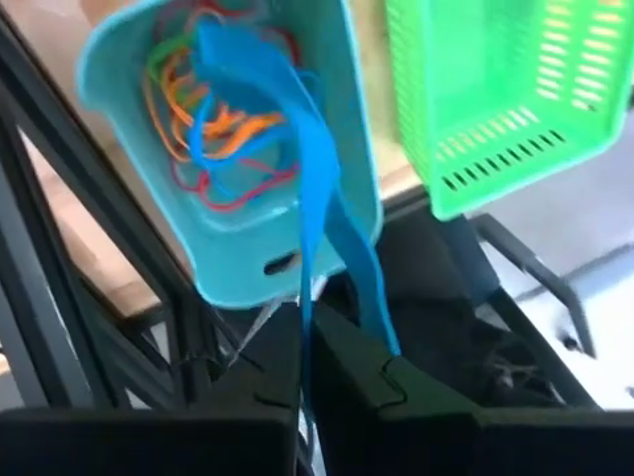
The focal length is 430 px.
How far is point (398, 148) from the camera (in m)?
0.276
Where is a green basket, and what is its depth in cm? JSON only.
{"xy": [514, 66], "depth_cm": 25.9}
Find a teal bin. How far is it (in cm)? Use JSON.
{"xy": [235, 242], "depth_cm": 25.5}
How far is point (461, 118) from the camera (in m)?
0.271
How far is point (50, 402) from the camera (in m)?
0.119
